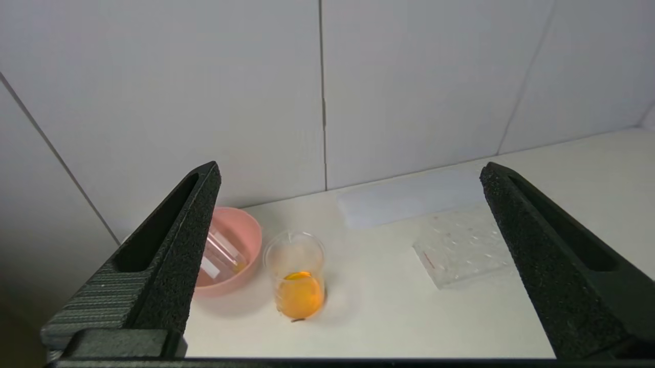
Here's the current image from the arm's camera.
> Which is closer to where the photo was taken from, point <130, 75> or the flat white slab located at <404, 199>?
Point <130, 75>.
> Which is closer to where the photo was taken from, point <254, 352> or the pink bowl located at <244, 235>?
Point <254, 352>.
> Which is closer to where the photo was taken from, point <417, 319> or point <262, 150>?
Point <417, 319>.
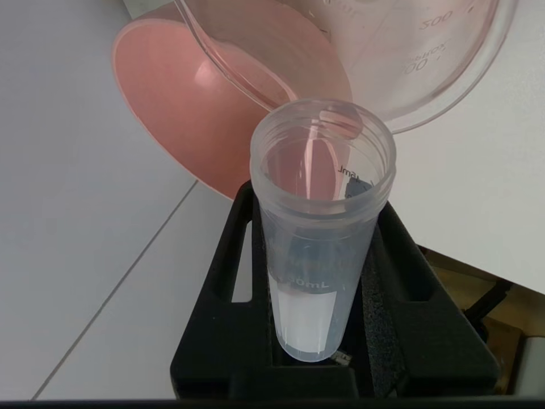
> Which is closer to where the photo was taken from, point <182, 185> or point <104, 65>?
Point <104, 65>.
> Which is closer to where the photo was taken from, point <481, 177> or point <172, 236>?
Point <481, 177>.
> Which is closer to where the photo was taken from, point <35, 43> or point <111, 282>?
Point <35, 43>.
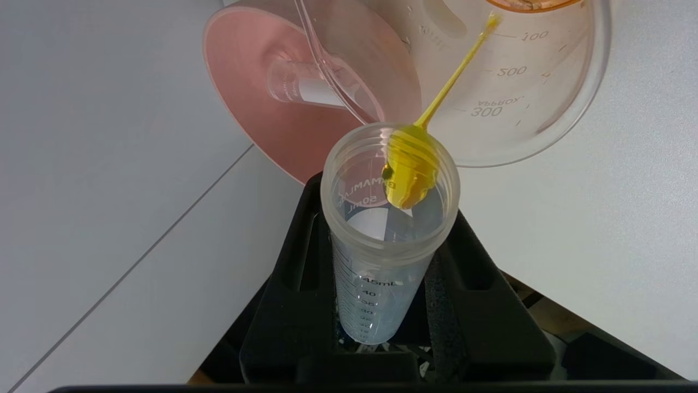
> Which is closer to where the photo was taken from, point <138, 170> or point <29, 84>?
Point <29, 84>.
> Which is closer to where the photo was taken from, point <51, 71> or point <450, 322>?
Point <450, 322>.
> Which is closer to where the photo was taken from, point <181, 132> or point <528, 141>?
Point <528, 141>.
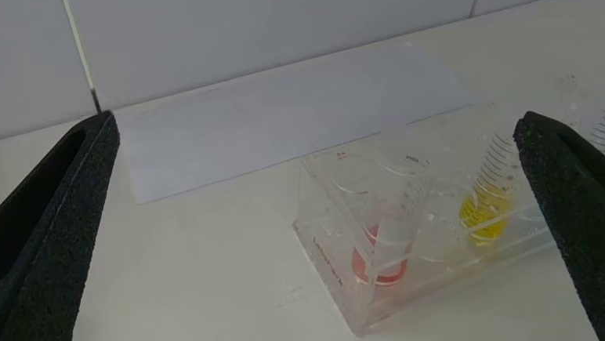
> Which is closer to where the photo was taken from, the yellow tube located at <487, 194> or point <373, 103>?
The yellow tube located at <487, 194>.
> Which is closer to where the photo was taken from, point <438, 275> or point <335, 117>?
Point <438, 275>.
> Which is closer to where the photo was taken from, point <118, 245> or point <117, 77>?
Point <118, 245>.
